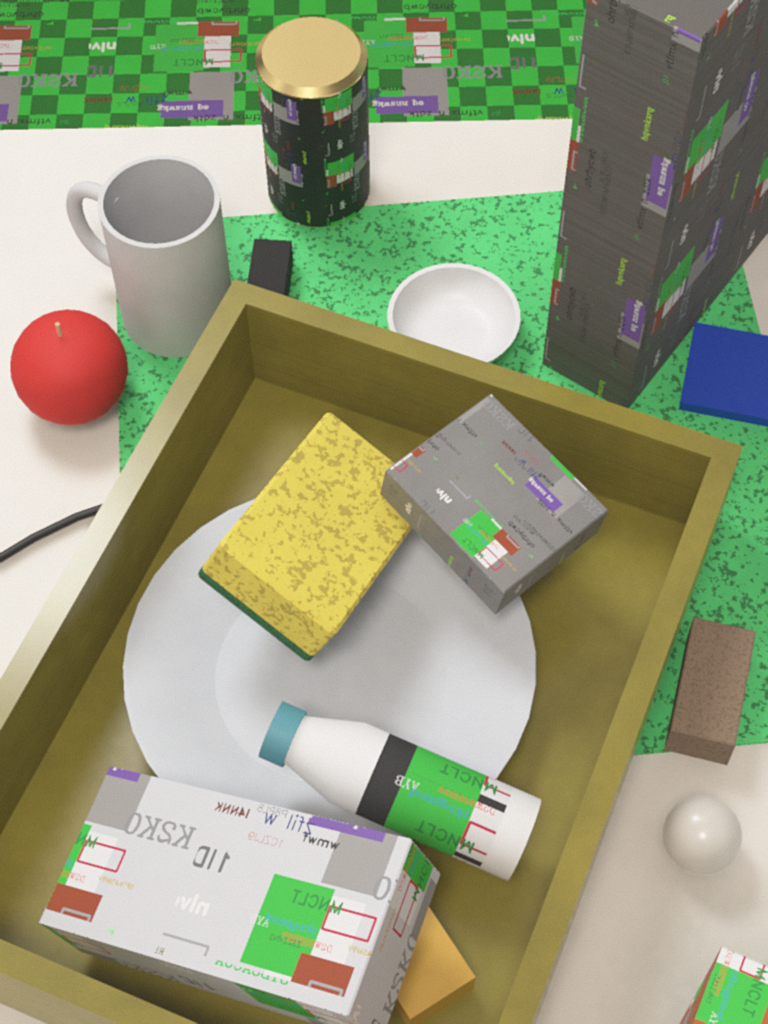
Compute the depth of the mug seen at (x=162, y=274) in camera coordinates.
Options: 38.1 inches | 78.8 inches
38.1 inches
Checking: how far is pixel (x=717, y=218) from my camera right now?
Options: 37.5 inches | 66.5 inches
37.5 inches
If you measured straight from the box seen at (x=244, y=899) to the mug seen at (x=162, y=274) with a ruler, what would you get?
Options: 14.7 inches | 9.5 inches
14.7 inches
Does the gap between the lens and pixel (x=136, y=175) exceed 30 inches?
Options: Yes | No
Yes
